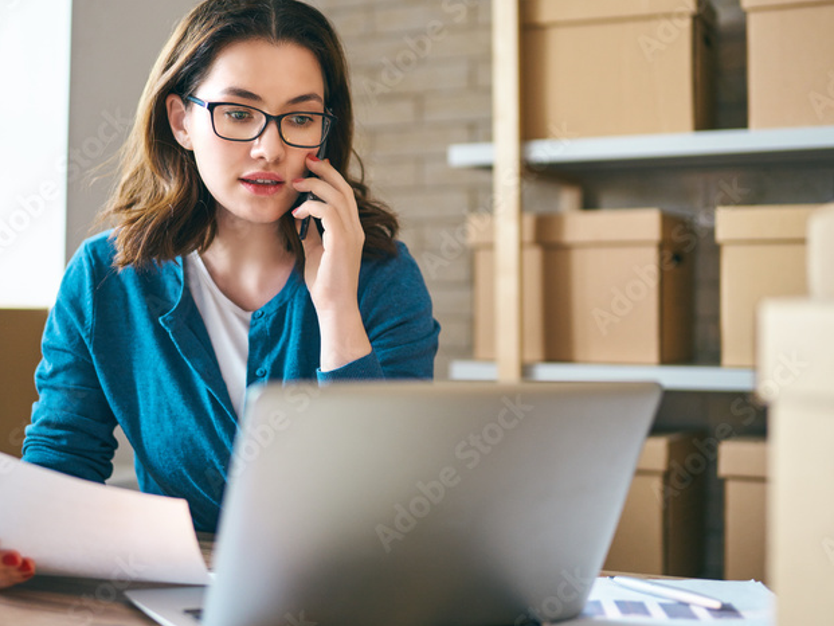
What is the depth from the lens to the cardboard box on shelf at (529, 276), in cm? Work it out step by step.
Opposite edges: (485, 212), (494, 360)
Physical size parallel to the image plane ≈ 31.4 cm
Apparent size = √((494 − 485)² + (360 − 212)²) = 148 px
Focal length ≈ 1050 px
Depth = focal length × physical size ÷ apparent size = 1050 × 31.4 ÷ 148 = 222.8 cm
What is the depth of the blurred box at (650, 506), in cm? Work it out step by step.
Opposite edges: (655, 435), (655, 575)
Physical size parallel to the image plane ≈ 27.2 cm
Apparent size = 575 − 435 = 140 px
Depth = focal length × physical size ÷ apparent size = 1050 × 27.2 ÷ 140 = 204.0 cm
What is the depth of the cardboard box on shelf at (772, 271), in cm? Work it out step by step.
Opposite edges: (751, 205), (754, 366)
Physical size parallel to the image plane ≈ 30.6 cm
Apparent size = √((754 − 751)² + (366 − 205)²) = 161 px
Depth = focal length × physical size ÷ apparent size = 1050 × 30.6 ÷ 161 = 199.6 cm
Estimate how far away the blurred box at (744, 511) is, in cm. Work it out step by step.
Opposite edges: (742, 439), (742, 579)
Physical size parallel to the image plane ≈ 26.1 cm
Apparent size = 579 − 439 = 140 px
Depth = focal length × physical size ÷ apparent size = 1050 × 26.1 ÷ 140 = 195.8 cm
